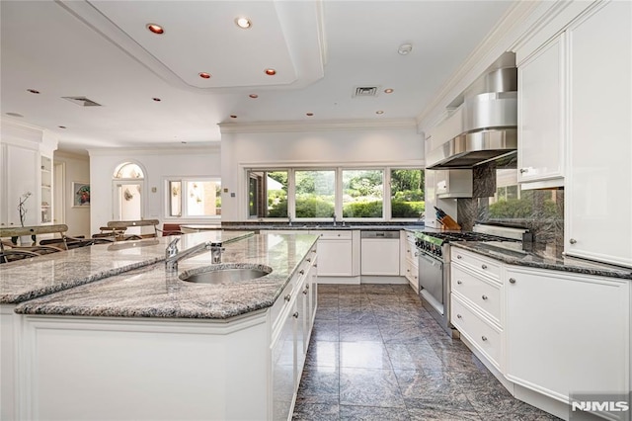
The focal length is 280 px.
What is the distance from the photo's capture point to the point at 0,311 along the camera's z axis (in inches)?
37.9

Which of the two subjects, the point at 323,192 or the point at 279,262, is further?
the point at 323,192

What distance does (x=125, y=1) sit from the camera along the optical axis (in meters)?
1.78

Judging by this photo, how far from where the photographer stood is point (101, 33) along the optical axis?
2.30 m

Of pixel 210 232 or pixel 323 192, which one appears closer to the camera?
pixel 210 232

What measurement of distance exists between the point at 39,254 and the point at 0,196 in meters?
4.18

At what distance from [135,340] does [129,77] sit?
3.47 metres

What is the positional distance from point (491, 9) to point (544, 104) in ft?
2.95

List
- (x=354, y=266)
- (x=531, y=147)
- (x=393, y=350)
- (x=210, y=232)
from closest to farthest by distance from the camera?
(x=531, y=147)
(x=393, y=350)
(x=210, y=232)
(x=354, y=266)

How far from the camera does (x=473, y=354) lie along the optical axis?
7.68ft

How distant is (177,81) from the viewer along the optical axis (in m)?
3.06

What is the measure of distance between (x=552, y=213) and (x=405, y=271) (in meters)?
2.44

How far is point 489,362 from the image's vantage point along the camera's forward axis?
2.08 meters

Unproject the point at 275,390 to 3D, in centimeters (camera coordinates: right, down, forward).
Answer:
(-16, 71, 110)

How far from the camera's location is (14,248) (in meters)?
2.72

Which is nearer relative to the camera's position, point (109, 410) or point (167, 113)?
point (109, 410)

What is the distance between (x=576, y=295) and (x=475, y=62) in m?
2.35

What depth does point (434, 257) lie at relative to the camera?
2982 mm

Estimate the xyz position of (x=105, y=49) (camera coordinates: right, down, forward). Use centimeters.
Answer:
(-201, -153, 267)

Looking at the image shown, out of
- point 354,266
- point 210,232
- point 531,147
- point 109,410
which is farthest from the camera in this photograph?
point 354,266

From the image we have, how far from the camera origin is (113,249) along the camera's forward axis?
1902 millimetres

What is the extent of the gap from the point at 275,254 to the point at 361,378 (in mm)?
1100

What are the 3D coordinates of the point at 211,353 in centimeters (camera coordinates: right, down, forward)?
(-34, 46, 91)
